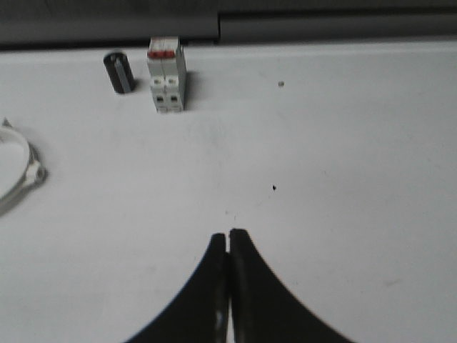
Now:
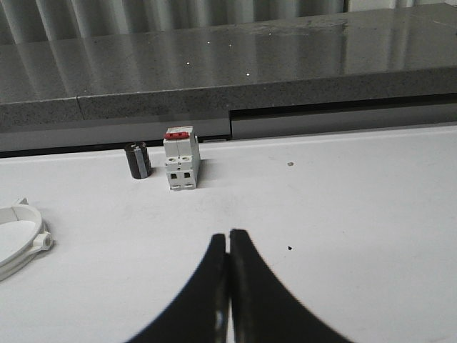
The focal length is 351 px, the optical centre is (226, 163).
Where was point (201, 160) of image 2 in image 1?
[187, 73]
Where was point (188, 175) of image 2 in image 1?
[175, 99]
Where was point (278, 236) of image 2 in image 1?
[264, 174]
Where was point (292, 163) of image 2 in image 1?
[283, 83]
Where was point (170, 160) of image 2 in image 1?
[155, 82]
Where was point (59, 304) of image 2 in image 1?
[64, 238]
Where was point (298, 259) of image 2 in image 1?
[281, 199]
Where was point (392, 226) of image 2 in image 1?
[370, 168]
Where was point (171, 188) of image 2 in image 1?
[158, 109]
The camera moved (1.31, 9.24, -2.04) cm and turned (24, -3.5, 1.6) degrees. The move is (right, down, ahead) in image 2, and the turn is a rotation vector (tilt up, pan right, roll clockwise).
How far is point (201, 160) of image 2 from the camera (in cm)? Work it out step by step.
Same point in image 1: (187, 73)
Lens distortion: small
Corrected for the turn = (187, 73) rotated by (-24, 3.5, -1.6) degrees = (209, 223)
Shift in y = 223 - 160 = 63 px
Pixels from centre = 223 - 163 = 60 px
Depth = (focal length × move down - pixels from centre × move ahead) / shift = (351 × 9.24 - 60 × (-2.04)) / 63 = (3243.24 - (-122.4)) / 63 = 3365.64 / 63 = 53.4 cm
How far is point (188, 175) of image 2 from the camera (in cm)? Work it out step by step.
Same point in image 1: (175, 99)
Lens distortion: small
Corrected for the turn = (175, 99) rotated by (-24, 3.5, -1.6) degrees = (197, 249)
Shift in y = 249 - 175 = 74 px
Pixels from centre = 249 - 163 = 86 px
Depth = (focal length × move down - pixels from centre × move ahead) / shift = (351 × 9.24 - 86 × (-2.04)) / 74 = (3243.24 - (-175.44)) / 74 = 3418.68 / 74 = 46.2 cm
